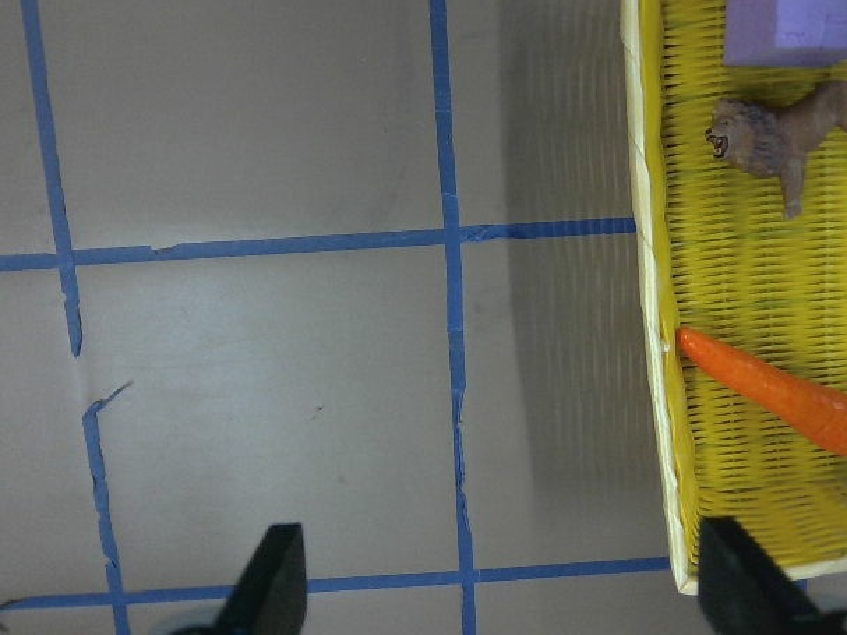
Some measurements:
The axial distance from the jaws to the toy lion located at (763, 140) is 21.9 centimetres.
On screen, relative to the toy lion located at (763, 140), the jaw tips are lower.
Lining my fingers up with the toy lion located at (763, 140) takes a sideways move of 16.3 centimetres right.
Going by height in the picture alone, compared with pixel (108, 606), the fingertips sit higher.
